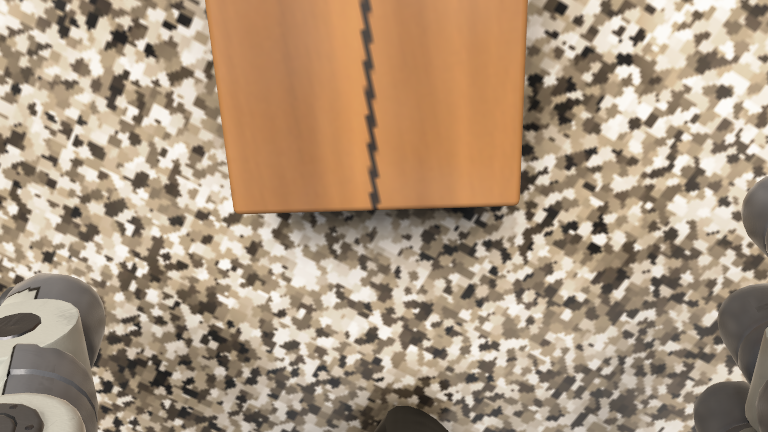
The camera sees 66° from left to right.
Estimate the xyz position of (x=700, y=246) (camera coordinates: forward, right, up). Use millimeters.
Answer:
(205, 109, -10)

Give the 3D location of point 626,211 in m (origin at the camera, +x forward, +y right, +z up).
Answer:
(0.201, 0.082, 0.002)

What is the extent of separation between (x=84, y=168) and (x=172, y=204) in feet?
0.101

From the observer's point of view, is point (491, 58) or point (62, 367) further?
point (491, 58)

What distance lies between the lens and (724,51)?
0.599ft

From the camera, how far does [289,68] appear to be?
0.152 metres

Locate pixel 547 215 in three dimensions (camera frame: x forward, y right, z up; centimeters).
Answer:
(20.2, 5.6, 0.0)

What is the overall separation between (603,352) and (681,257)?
45mm

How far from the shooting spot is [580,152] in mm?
195

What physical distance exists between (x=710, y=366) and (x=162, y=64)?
0.722 ft

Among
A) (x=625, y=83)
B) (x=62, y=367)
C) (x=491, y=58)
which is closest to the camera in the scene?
(x=62, y=367)

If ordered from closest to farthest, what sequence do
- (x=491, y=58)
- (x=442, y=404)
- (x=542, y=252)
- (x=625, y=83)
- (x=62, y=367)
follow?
1. (x=62, y=367)
2. (x=491, y=58)
3. (x=625, y=83)
4. (x=542, y=252)
5. (x=442, y=404)

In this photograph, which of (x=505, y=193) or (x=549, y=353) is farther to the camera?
(x=549, y=353)

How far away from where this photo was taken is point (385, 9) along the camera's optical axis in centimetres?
14.7

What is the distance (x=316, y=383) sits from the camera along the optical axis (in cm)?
22.8

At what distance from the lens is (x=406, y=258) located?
20.9 cm

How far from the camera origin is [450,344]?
22.1 cm

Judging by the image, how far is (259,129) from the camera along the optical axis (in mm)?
158

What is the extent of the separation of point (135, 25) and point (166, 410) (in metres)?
0.145

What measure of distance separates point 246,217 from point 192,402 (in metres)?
0.082

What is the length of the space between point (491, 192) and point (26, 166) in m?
0.155

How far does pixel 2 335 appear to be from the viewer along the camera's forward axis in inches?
4.88

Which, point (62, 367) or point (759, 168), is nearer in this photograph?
point (62, 367)
